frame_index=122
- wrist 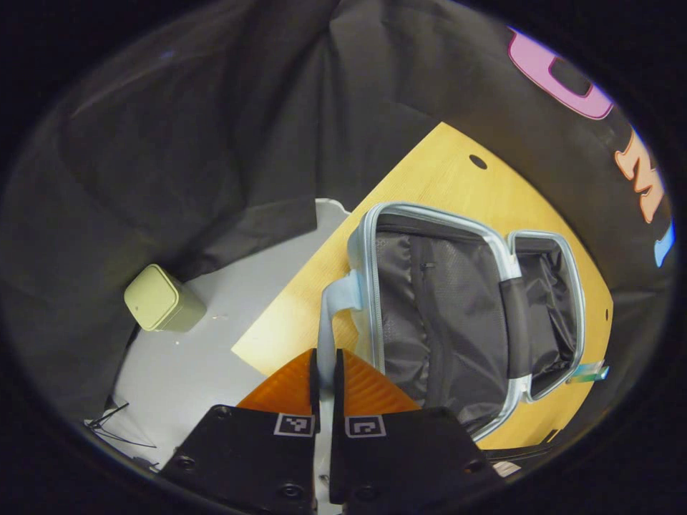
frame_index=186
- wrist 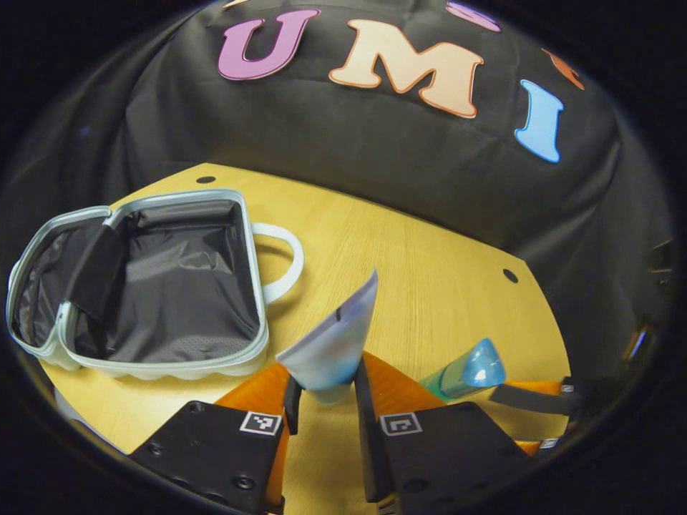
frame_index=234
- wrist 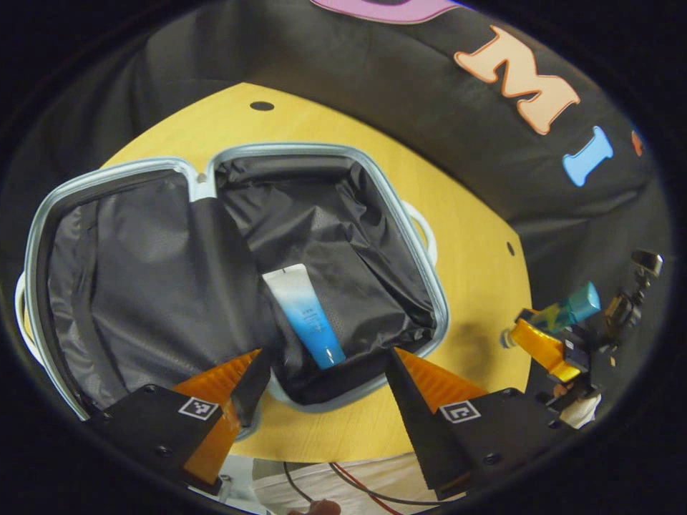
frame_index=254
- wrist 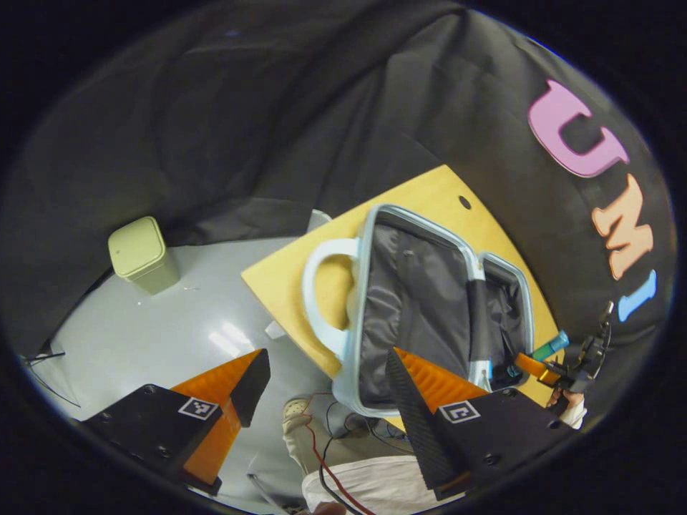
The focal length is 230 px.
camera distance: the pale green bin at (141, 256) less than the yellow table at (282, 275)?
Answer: nope
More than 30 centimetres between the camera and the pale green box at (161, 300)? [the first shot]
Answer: yep
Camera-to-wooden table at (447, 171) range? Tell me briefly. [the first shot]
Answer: 39 centimetres or so.
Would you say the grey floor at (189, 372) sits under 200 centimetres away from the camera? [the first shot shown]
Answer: yep
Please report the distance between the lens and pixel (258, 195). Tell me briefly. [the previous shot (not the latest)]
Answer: 27 centimetres or so.
